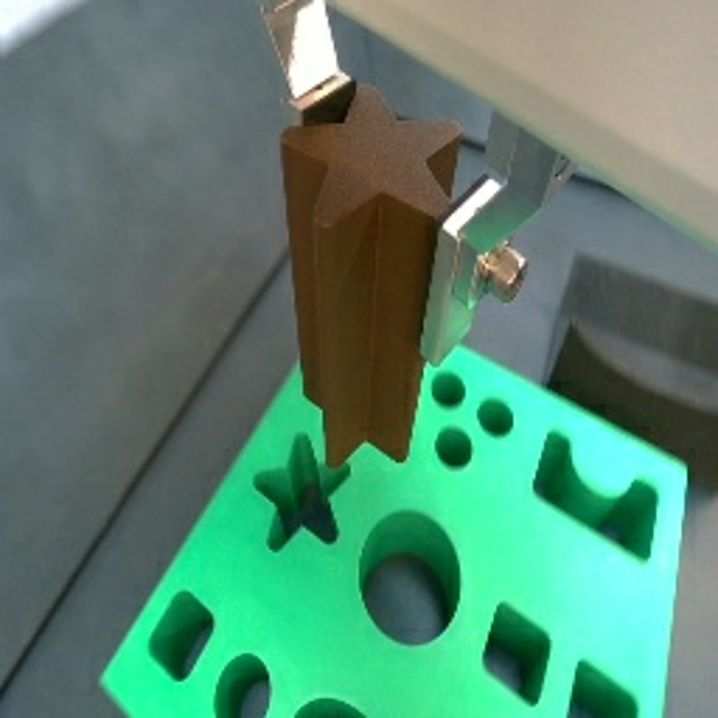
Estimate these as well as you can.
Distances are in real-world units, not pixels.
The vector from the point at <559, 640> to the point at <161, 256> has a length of 13 inches.
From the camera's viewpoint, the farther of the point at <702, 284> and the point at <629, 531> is the point at <702, 284>.
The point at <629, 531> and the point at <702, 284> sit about 9 inches from each other.
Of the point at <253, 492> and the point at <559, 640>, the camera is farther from the point at <253, 492>.
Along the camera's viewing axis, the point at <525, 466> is 10 inches out.
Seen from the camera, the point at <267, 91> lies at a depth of 17 inches.
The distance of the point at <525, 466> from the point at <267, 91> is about 14 inches.
